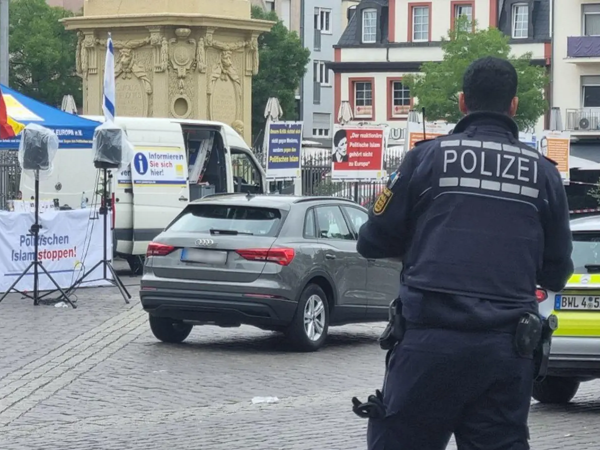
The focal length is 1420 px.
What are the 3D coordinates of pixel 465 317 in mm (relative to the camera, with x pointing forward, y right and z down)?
(4461, 520, 290)

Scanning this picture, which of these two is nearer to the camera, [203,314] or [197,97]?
[203,314]

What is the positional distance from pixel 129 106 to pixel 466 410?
27.7 metres

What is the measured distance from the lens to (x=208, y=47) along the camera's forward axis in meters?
31.4

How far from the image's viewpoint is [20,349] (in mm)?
13662

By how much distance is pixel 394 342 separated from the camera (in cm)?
460

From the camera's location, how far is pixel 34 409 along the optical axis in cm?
1021

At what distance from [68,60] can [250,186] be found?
35967 millimetres

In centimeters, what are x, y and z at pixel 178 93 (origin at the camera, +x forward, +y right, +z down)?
(3122, -268, -289)

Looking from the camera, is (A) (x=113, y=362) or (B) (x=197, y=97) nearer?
(A) (x=113, y=362)

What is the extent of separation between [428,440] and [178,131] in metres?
18.7

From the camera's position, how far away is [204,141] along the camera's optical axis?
24771 mm

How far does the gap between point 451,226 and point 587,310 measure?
5488mm

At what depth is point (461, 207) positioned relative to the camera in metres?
4.59

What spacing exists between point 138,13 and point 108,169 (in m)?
12.4

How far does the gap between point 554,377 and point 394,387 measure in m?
6.10

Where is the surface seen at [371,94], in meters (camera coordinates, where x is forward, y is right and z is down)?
(67.84, 3.40, -6.25)

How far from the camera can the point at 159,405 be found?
10.4 m

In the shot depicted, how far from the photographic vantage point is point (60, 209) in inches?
817

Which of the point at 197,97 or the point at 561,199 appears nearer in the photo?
the point at 561,199

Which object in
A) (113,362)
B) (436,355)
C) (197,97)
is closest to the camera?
(436,355)

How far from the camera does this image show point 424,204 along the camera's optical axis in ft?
15.3

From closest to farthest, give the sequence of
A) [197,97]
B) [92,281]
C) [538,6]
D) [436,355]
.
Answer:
[436,355], [92,281], [197,97], [538,6]
